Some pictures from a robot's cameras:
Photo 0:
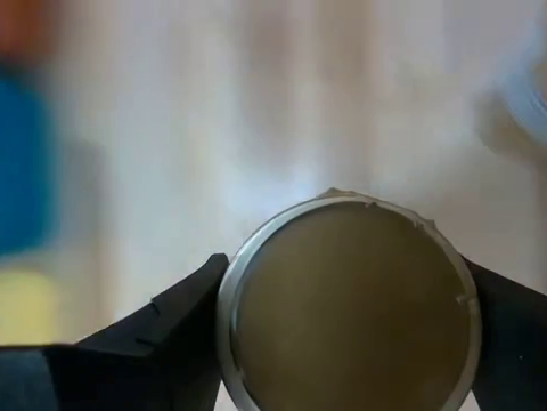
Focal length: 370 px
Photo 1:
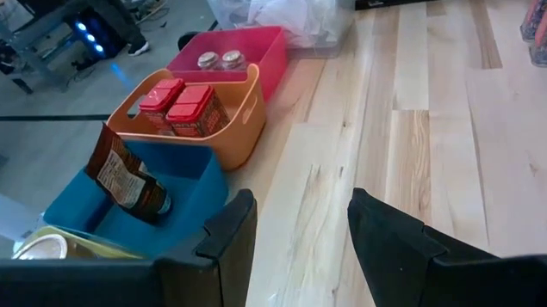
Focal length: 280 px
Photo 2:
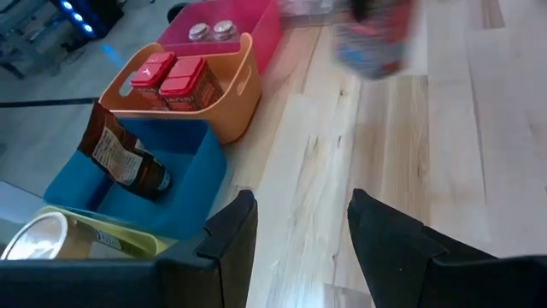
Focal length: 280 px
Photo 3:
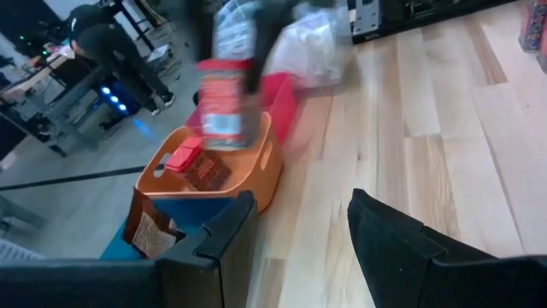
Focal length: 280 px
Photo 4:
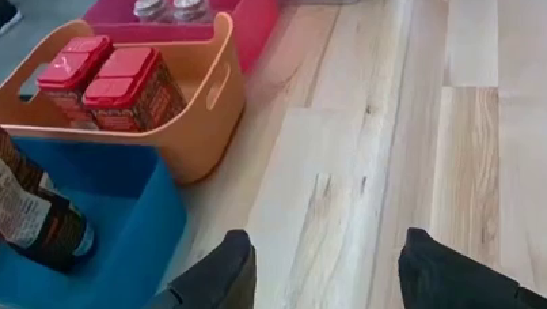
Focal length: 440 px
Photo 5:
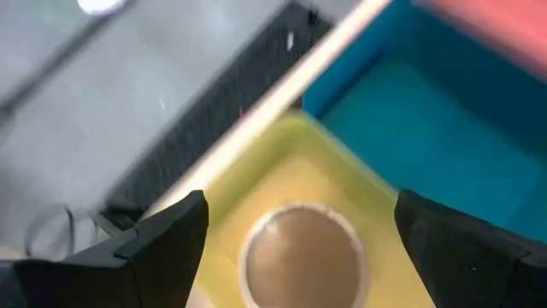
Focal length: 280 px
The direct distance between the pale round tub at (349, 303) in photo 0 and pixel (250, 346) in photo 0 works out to 2.2 cm.
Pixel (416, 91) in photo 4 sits 37.9 cm from the camera.
